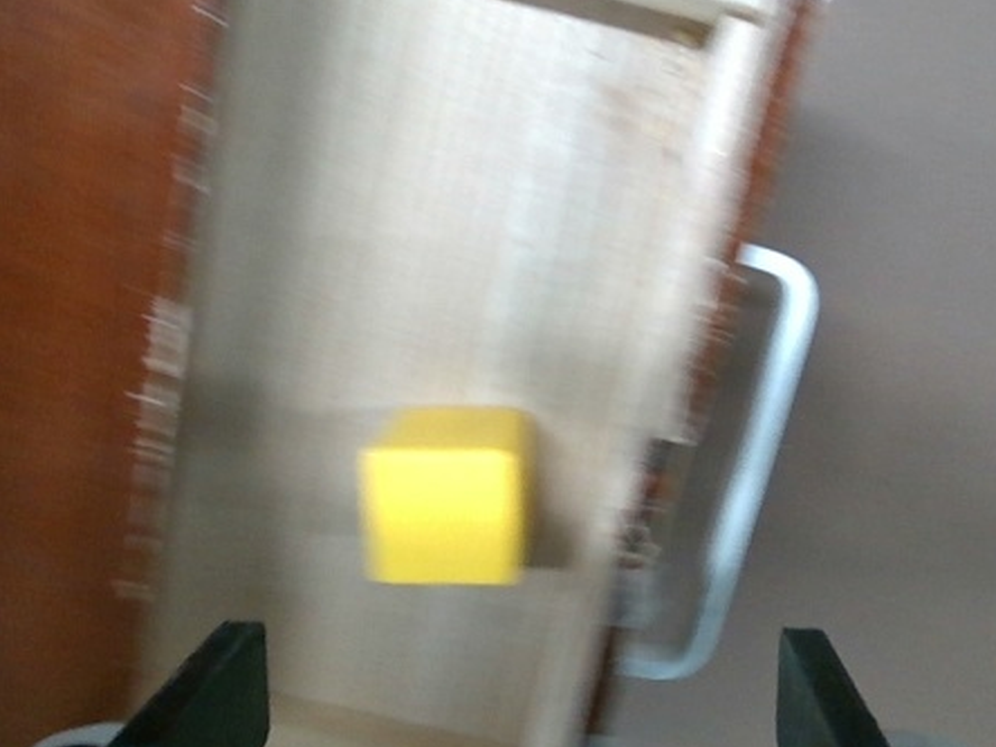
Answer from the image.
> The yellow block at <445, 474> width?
5.7 cm
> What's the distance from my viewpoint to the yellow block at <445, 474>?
29.1 cm
